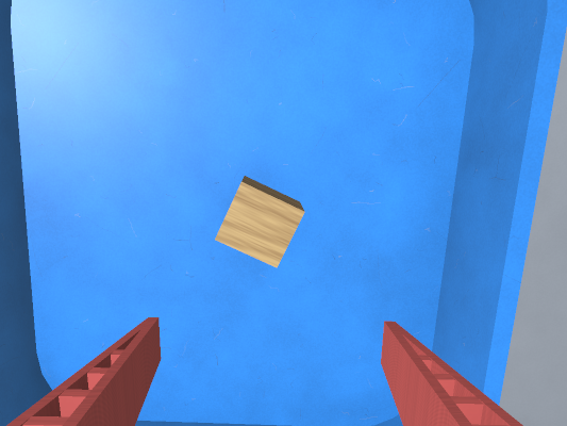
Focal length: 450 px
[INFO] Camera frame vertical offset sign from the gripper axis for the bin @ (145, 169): up
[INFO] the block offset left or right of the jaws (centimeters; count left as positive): 0.4
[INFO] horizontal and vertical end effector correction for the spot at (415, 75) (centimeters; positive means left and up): -6.3, 8.2
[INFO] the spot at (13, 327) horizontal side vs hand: left
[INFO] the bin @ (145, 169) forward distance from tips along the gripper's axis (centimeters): 8.4
